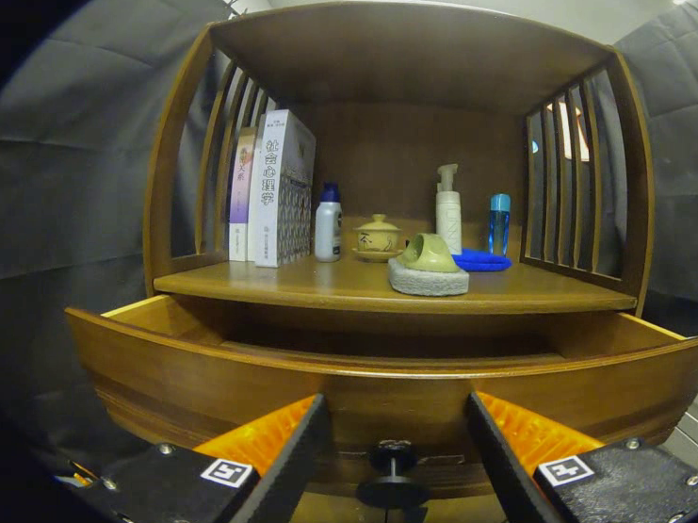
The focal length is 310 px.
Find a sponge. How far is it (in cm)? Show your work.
Position in the image: (423, 283)
Edges: (389, 273), (467, 288)
Size in the image = √((467 - 389)² + (288 - 273)²) = 79 px
Real size ≈ 7.5 cm
Distance = focal length · real size / size in the image = 310 · 7.5 / 79 = 29.4 cm
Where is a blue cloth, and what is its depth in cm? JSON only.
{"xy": [474, 259], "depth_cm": 43.8}
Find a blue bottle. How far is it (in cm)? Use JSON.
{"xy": [498, 203], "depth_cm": 48.9}
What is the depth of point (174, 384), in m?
0.146
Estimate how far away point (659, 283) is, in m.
0.724
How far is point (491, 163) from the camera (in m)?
0.578
